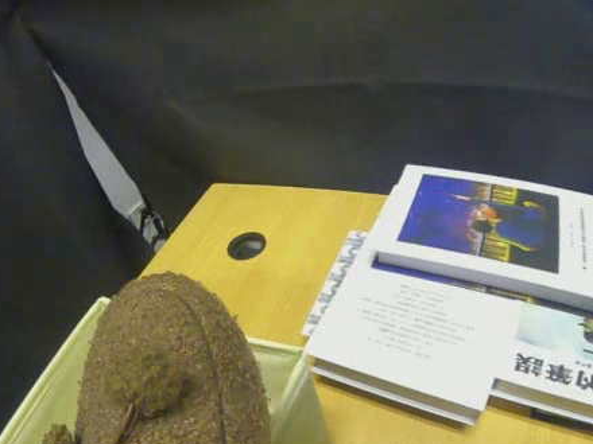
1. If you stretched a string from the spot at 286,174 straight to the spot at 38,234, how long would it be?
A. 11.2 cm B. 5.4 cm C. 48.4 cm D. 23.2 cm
C
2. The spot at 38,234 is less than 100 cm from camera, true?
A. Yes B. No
A
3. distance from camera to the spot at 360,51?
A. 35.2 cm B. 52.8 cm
B
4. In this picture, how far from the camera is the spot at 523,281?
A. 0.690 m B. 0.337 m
B
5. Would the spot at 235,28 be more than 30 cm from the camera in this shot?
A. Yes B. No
A
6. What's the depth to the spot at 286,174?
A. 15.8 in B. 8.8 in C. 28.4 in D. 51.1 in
C
